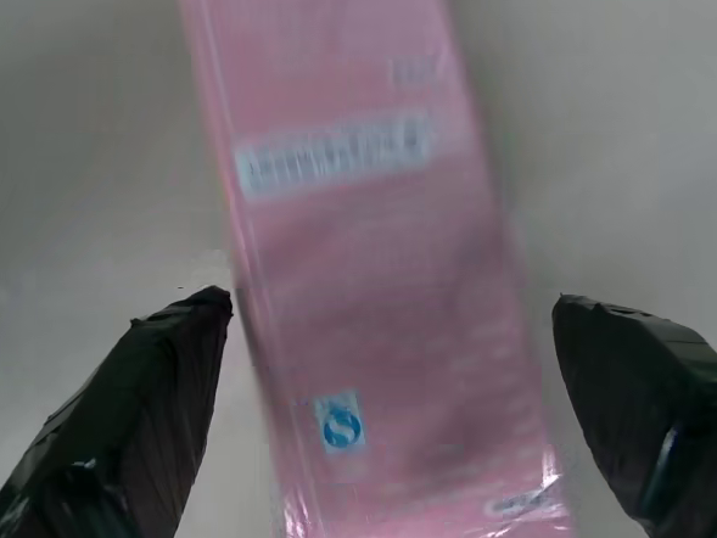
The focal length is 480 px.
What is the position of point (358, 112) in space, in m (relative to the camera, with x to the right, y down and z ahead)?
(0.000, -0.029, 0.088)

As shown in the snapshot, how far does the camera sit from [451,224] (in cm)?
9.1

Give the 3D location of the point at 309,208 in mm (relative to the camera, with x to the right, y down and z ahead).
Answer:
(-9, -11, 87)

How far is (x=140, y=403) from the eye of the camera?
60 millimetres

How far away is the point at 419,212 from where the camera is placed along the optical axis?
0.090 m

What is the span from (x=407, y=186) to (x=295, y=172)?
0.068 ft

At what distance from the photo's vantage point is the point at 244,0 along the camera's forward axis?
8.6cm

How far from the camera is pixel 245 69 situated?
0.283 feet

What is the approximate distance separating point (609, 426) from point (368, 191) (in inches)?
2.23

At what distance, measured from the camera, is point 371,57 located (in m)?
0.089

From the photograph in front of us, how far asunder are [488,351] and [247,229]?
0.051m

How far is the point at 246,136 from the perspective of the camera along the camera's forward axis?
0.282 feet

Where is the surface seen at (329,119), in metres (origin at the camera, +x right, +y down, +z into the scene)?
(-0.005, -0.027, 0.088)

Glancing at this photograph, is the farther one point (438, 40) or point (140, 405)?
point (438, 40)

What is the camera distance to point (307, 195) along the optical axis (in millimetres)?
87

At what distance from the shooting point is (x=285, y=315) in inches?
3.44

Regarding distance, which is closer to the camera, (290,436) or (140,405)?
(140,405)

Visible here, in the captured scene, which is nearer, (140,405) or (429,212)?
(140,405)

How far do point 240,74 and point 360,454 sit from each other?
0.073m

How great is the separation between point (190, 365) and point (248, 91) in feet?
0.162
